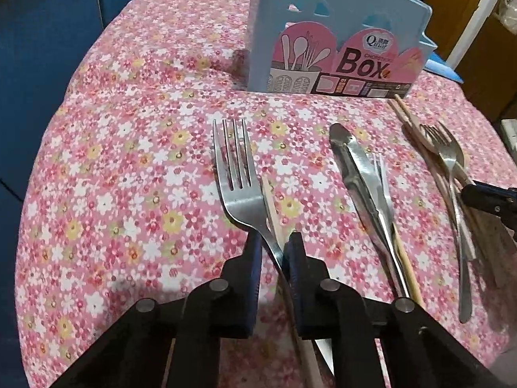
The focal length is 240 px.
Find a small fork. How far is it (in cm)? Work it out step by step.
Position in the image: (238, 184)
Opposite edges: (223, 205), (262, 194)
Apparent span = √((262 - 223)² + (205 - 194)²) = 41 px
True span ≈ 2.4 cm
Depth = focal length · true span / apparent span = 240 · 2.4 / 41 = 14.0 cm
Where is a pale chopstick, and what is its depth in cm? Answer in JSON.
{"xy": [306, 353], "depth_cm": 9.8}
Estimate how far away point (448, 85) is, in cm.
30.6
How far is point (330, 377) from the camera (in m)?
0.092
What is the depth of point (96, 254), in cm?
10.4
